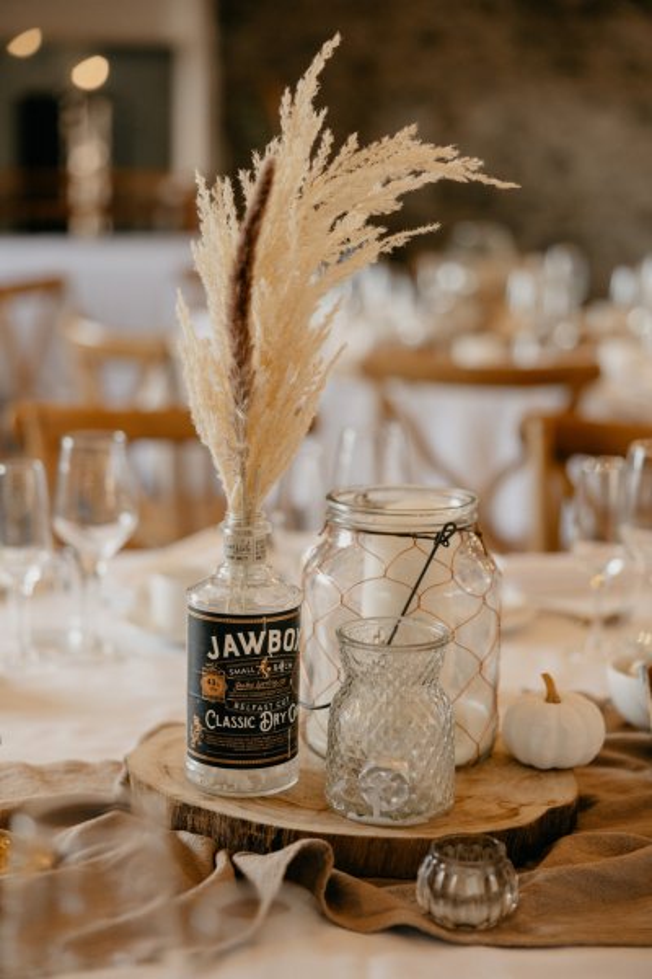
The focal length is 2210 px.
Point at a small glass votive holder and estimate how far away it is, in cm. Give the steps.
Pixel: (466, 881)
Endpoints: (418, 877), (517, 888)
Size in the image = sqrt((517 - 418)^2 + (888 - 877)^2) = 100 px
True size: about 6.7 cm
Distance from the camera = focal length * true size / size in the image = 2210 * 6.7 / 100 = 148.1 cm
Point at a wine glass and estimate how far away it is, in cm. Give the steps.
Pixel: (93, 514)
Endpoints: (92, 655), (96, 431)
Size in the image = sqrt((96 - 92)^2 + (655 - 431)^2) = 224 px
True size: about 21.8 cm
Distance from the camera = focal length * true size / size in the image = 2210 * 21.8 / 224 = 215.1 cm
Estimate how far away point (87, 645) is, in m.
2.120
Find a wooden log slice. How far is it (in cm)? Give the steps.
Pixel: (352, 842)
Endpoints: (134, 800), (574, 819)
Size in the image = sqrt((574 - 134)^2 + (819 - 800)^2) = 440 px
True size: about 32.0 cm
Distance from the camera = focal length * true size / size in the image = 2210 * 32.0 / 440 = 160.7 cm
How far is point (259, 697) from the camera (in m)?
1.585
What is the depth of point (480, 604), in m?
1.716
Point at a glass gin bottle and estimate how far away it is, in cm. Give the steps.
Pixel: (245, 671)
Endpoints: (242, 795), (245, 521)
Size in the image = sqrt((245 - 242)^2 + (795 - 521)^2) = 274 px
True size: about 19.8 cm
Distance from the camera = focal length * true size / size in the image = 2210 * 19.8 / 274 = 159.7 cm
